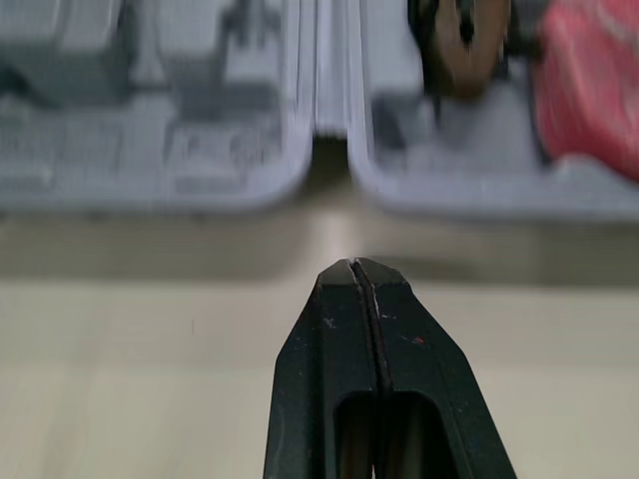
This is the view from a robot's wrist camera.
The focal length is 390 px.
1. What is the depth value of the hinge @ column 329, row 90 in inches? Answer in a sentence.
The hinge @ column 329, row 90 appears at a camera distance of 4 in.
2. What is the depth value of the spot at column 61, row 65 in inches? Answer in a sentence.
The spot at column 61, row 65 appears at a camera distance of 4 in.
3. What is the depth value of the spot at column 284, row 63 in inches? Answer in a sentence.
The spot at column 284, row 63 appears at a camera distance of 4 in.
4. What is the depth value of the spot at column 298, row 178 in inches? Answer in a sentence.
The spot at column 298, row 178 appears at a camera distance of 4 in.
